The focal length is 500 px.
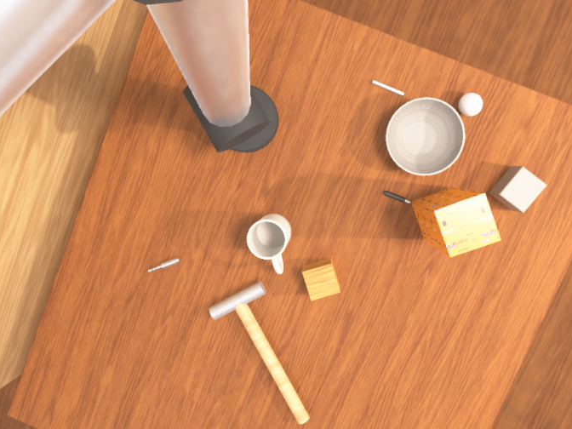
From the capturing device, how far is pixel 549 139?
88.3 centimetres

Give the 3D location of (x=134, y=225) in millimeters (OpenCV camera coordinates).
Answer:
(-291, 21, 958)

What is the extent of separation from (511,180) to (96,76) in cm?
79.3

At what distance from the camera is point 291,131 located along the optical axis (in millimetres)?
918

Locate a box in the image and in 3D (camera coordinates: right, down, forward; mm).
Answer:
(456, 220), at (246, 9, 720)

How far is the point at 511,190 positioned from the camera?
843 millimetres

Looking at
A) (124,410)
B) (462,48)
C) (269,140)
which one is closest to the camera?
(269,140)

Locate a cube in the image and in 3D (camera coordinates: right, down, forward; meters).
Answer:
(321,279), at (0.063, 0.115, 0.884)

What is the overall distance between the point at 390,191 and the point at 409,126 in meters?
0.122

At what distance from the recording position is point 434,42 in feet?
4.919

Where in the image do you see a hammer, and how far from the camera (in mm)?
(261, 343), 933 mm

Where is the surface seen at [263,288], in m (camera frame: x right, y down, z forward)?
(-0.042, 0.138, 0.935)

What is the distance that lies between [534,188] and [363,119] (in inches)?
12.28

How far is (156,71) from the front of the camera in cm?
92.8

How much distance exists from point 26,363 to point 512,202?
0.974 m

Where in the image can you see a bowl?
(425,136)

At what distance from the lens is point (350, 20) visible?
0.892 metres

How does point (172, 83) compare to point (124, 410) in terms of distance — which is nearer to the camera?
point (172, 83)

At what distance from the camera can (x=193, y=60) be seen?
0.390 metres

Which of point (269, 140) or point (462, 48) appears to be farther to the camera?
point (462, 48)

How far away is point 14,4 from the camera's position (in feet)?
0.702
